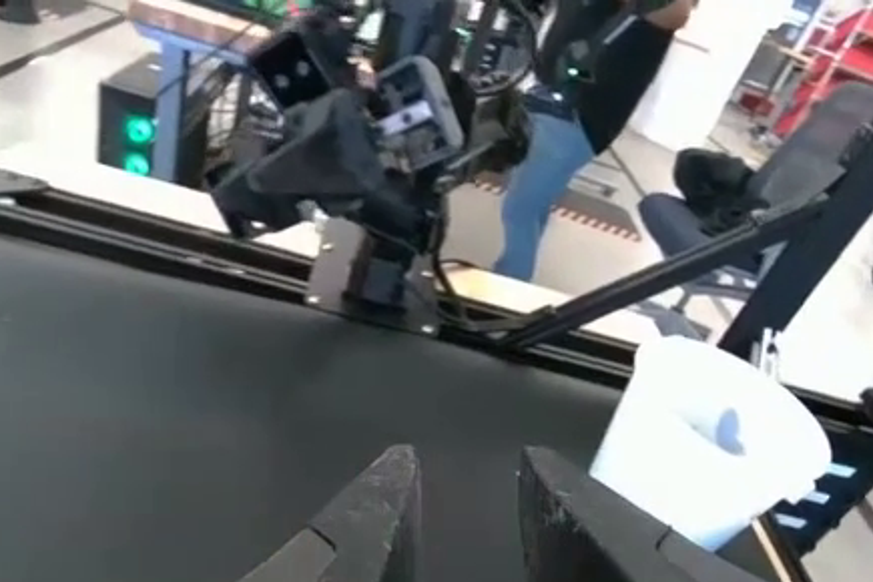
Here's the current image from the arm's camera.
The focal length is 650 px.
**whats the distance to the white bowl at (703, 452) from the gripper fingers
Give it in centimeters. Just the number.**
37

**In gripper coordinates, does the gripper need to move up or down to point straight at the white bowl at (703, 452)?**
down

